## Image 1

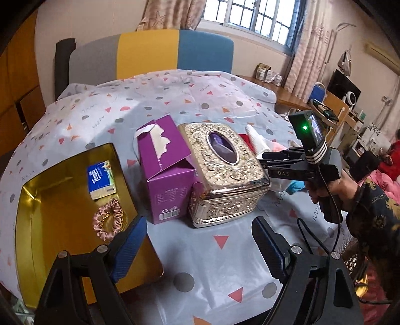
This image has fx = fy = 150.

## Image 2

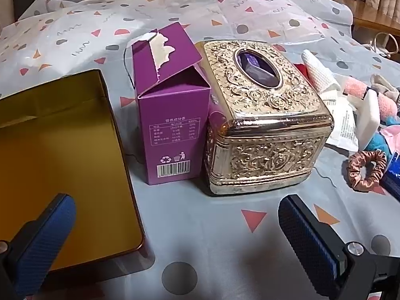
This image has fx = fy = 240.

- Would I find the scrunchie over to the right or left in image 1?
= left
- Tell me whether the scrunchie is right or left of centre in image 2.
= right
